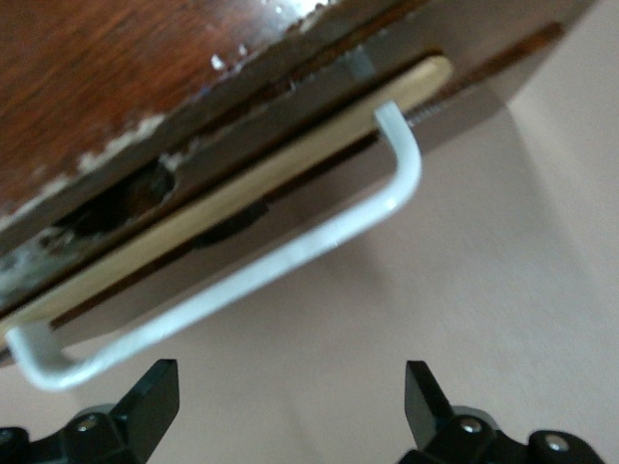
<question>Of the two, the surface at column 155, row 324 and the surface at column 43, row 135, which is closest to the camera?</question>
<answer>the surface at column 43, row 135</answer>
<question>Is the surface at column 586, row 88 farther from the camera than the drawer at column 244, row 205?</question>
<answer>yes</answer>
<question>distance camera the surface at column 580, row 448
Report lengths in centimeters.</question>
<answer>~9.3 cm</answer>
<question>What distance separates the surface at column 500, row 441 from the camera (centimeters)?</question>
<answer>~10.1 cm</answer>
